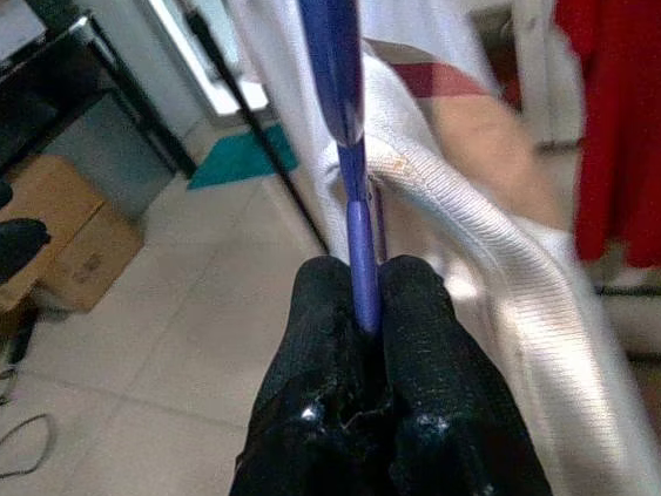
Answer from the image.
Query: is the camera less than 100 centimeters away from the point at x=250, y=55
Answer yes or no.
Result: yes
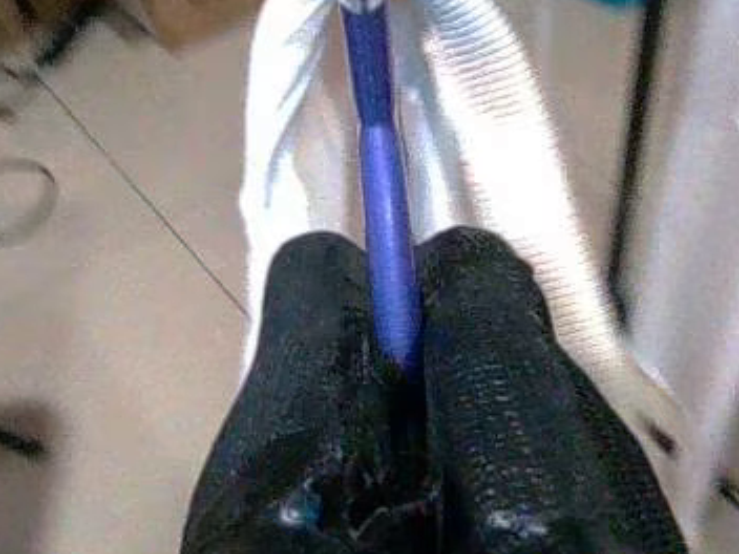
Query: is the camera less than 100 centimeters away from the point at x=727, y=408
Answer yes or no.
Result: yes
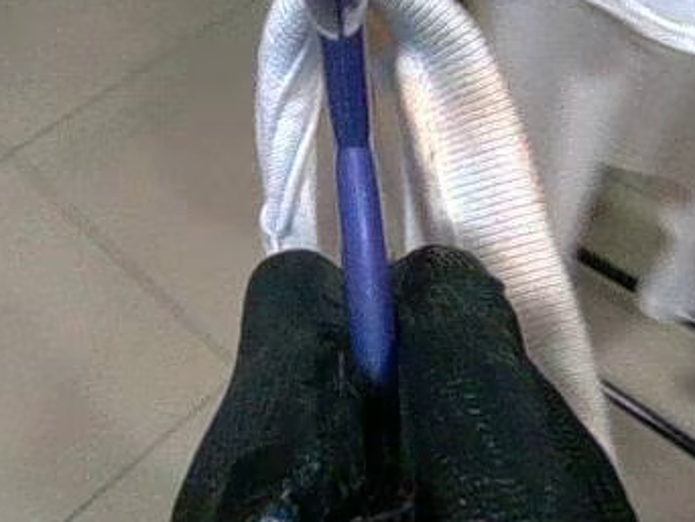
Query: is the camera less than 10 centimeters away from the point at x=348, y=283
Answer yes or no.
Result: yes
